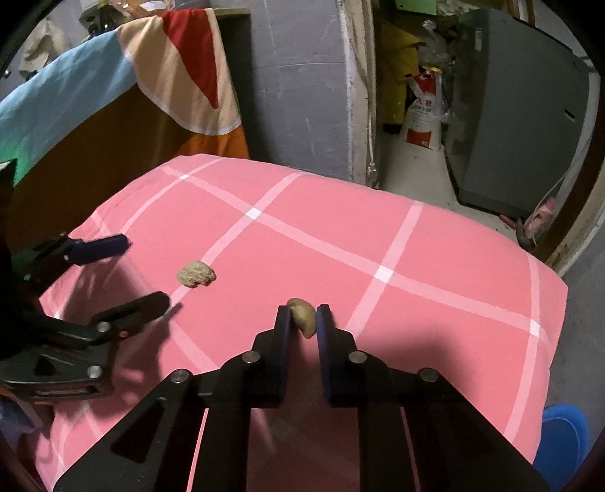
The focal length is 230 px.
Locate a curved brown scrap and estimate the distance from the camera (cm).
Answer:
[302,316], 11.7 cm

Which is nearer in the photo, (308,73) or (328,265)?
(328,265)

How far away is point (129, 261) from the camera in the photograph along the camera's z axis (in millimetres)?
158

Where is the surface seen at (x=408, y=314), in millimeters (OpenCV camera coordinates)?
(59, 33, 113)

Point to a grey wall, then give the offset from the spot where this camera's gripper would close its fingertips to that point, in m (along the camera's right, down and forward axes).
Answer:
(302, 94), offset (0.005, -0.399, 0.317)

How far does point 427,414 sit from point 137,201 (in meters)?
0.278

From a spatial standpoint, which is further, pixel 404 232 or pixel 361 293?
pixel 404 232

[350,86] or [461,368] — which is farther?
[350,86]

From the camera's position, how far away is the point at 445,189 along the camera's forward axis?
0.902 m

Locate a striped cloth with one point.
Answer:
(181, 68)

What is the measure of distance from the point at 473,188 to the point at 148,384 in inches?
41.99

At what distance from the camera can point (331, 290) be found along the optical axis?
132 mm

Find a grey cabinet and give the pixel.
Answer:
(521, 125)

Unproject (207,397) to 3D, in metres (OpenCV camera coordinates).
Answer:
(-0.030, 0.047, 0.060)

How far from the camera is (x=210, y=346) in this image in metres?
0.118

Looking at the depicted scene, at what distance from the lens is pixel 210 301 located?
0.136 meters

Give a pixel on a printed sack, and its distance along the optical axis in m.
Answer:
(423, 117), 1.013 m

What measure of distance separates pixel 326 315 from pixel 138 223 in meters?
0.191

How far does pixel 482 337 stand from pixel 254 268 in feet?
0.468

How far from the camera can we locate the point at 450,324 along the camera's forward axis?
10.1 centimetres

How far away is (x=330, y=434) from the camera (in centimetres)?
8.2

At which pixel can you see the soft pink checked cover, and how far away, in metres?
(416, 295), 0.119 metres

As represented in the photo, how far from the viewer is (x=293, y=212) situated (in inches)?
6.80
